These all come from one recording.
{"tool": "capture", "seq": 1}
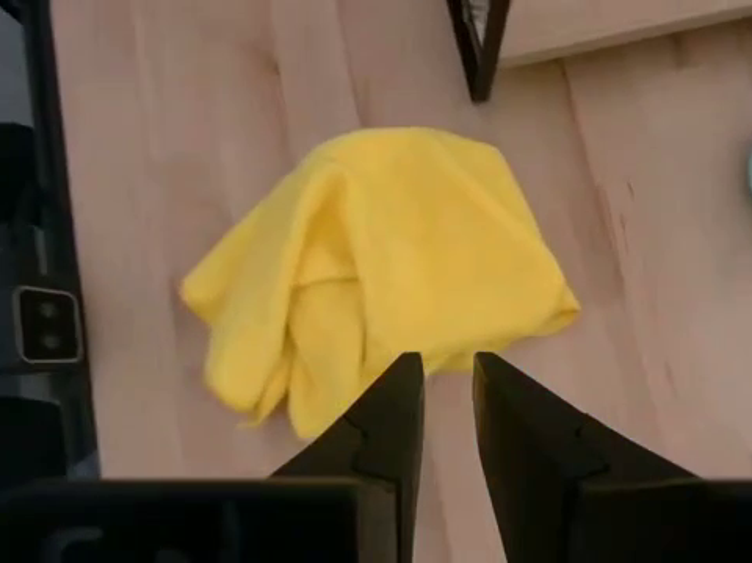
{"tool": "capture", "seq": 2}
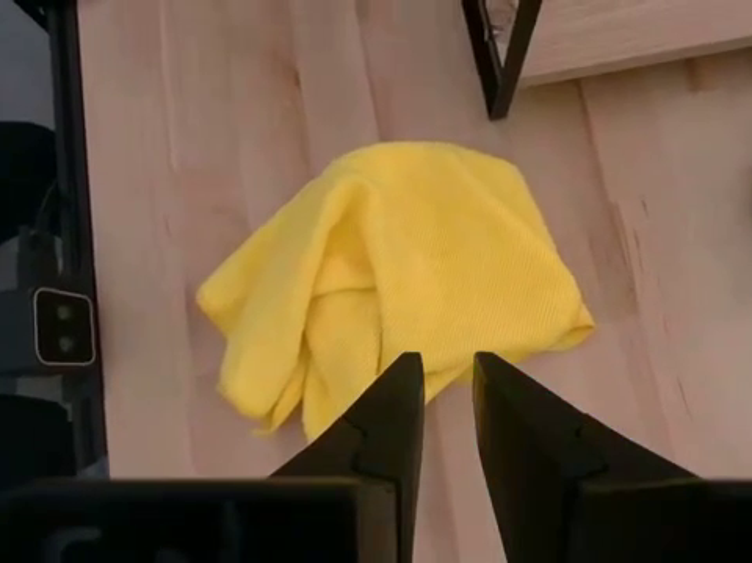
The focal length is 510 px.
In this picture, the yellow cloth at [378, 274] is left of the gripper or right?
left

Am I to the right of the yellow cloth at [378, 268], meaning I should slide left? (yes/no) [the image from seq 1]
yes

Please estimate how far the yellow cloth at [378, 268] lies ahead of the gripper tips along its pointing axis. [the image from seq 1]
0.163 meters

